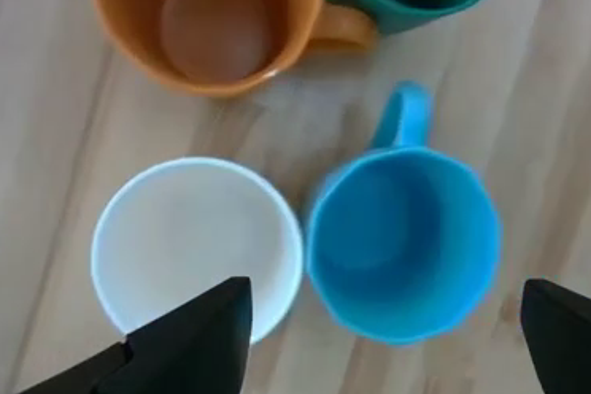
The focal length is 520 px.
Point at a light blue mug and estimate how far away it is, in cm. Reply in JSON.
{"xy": [404, 226], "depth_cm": 31.8}
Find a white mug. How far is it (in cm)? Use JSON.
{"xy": [199, 227], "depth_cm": 29.8}
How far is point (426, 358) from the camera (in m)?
0.339
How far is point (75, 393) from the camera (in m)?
0.060
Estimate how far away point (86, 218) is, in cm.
28.8
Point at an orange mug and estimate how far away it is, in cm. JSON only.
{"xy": [216, 13], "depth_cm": 28.3}
